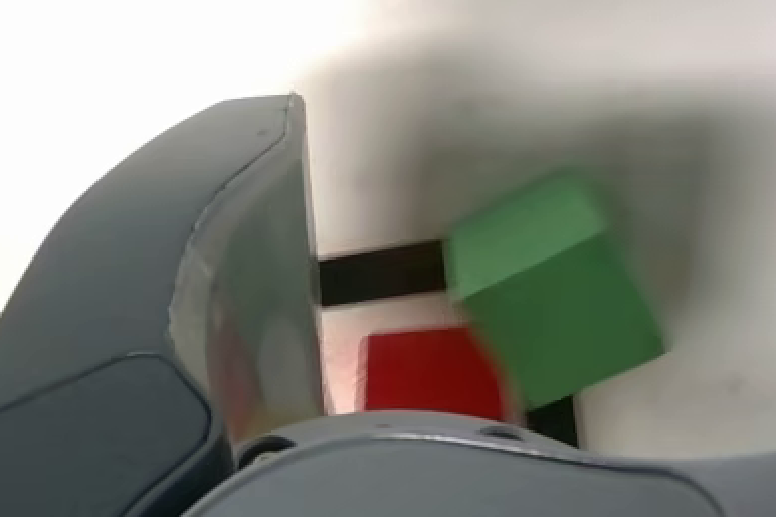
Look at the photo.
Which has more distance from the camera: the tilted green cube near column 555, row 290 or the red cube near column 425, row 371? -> red cube
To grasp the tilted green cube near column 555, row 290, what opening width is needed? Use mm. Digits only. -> 38
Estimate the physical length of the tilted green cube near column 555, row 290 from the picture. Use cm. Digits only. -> 5.4
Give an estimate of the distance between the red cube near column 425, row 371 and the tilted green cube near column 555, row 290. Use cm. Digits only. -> 5.7
